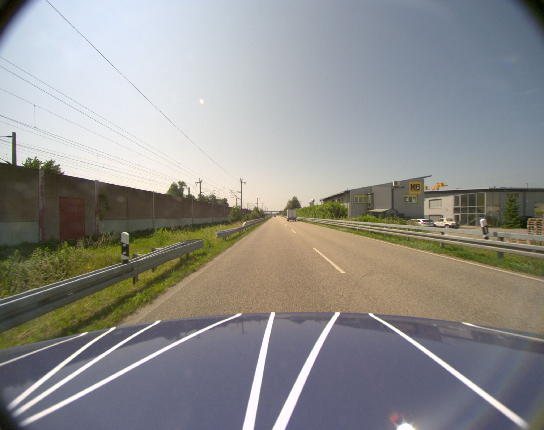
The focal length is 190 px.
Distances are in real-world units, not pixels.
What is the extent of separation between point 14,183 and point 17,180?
16cm

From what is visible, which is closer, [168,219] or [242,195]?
[168,219]

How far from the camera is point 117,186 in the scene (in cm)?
1203

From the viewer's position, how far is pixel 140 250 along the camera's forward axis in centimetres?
930

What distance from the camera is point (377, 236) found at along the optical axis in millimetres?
12888

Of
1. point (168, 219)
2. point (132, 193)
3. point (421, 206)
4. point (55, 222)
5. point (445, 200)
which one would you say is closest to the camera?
point (55, 222)

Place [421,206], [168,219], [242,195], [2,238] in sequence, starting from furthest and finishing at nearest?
1. [242,195]
2. [421,206]
3. [168,219]
4. [2,238]

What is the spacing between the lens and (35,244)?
26.3 ft

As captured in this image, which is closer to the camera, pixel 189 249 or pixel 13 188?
pixel 189 249

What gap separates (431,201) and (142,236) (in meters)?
53.1

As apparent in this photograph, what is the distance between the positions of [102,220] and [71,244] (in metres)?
2.43

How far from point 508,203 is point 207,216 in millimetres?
46487

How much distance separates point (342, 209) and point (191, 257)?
21669mm

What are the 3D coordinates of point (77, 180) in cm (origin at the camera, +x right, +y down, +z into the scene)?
(-994, -185, 971)

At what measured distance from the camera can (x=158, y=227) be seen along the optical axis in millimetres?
16414

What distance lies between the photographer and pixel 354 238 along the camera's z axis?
12395mm

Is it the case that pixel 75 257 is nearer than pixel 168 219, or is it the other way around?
pixel 75 257

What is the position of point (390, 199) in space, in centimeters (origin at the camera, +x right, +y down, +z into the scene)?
(1879, -273, 3069)

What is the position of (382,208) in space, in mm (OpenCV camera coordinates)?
(17567, -1434, 30664)

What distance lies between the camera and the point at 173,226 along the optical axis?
18806mm

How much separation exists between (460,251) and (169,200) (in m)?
20.5

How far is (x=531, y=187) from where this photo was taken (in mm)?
31701

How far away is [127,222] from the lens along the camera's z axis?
42.6 ft
